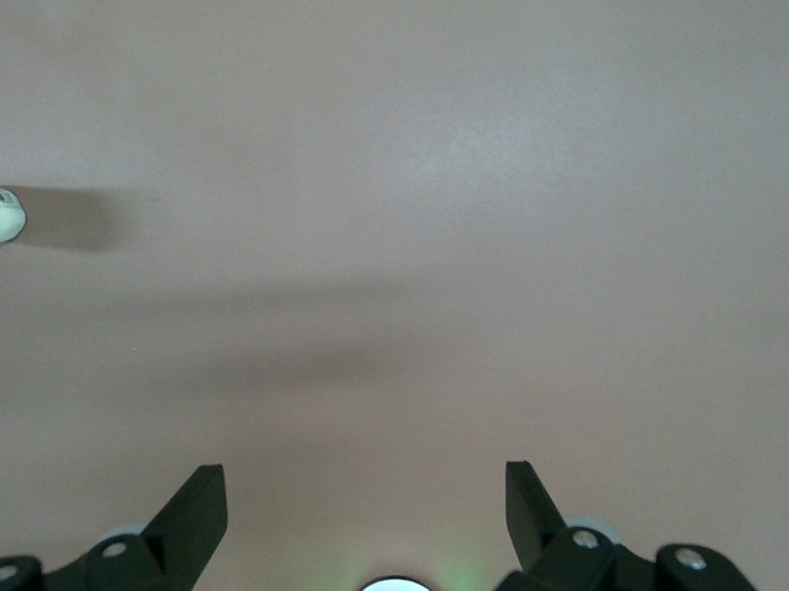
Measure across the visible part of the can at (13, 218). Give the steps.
True size ≈ 5.9 cm
Edges: (13, 193), (13, 239)
Apparent size = 239 − 193 = 46 px
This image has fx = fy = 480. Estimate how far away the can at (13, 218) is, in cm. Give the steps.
Depth = focal length × true size / apparent size = 480 × 5.9 / 46 = 61.6 cm
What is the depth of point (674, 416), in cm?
65.0
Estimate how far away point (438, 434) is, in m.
0.67
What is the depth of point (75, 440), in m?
0.68
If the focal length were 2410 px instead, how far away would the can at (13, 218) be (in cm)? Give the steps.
Depth = focal length × true size / apparent size = 2410 × 5.9 / 46 = 309.1 cm
